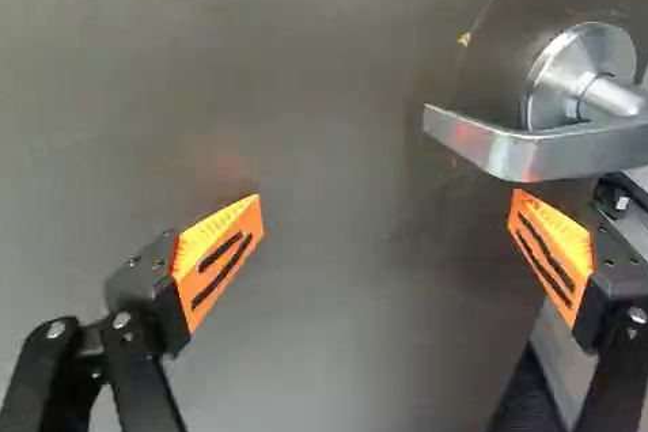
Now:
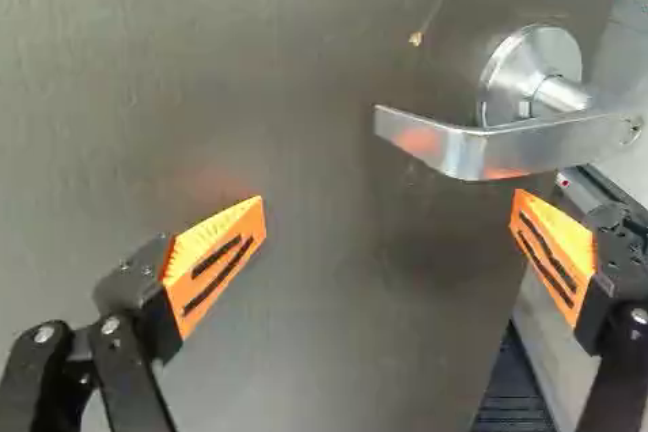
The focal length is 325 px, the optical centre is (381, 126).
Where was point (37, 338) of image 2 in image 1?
on the gripper
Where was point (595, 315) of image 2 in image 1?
on the gripper
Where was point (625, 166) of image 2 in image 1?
hidden
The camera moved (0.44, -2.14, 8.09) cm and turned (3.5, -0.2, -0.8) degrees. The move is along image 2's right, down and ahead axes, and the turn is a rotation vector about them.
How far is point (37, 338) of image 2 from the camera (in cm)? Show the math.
In image 1: it moves with the camera, so can't triangulate
Depth by eye ≈ 9.4 cm
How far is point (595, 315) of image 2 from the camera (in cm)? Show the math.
In image 1: it moves with the camera, so can't triangulate
Depth by eye ≈ 11.3 cm
